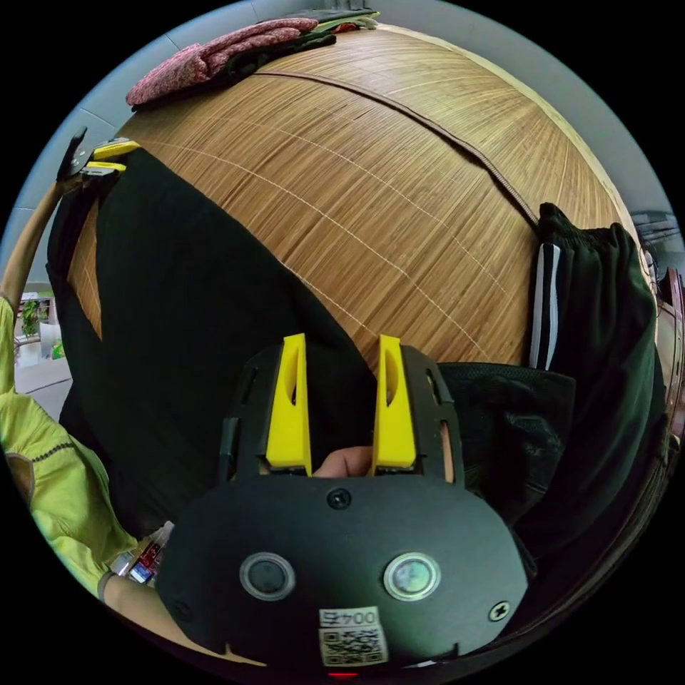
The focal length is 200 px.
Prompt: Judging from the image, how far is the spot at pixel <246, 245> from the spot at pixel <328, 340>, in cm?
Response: 10.9 cm.

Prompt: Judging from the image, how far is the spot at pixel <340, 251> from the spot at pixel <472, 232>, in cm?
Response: 13.0 cm.

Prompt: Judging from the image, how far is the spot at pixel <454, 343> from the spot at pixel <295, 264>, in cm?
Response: 15.4 cm.

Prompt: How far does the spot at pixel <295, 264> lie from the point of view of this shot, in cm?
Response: 15.4 cm.

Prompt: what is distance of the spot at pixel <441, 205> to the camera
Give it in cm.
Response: 14.4 cm.

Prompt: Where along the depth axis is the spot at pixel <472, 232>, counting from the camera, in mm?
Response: 147 mm.

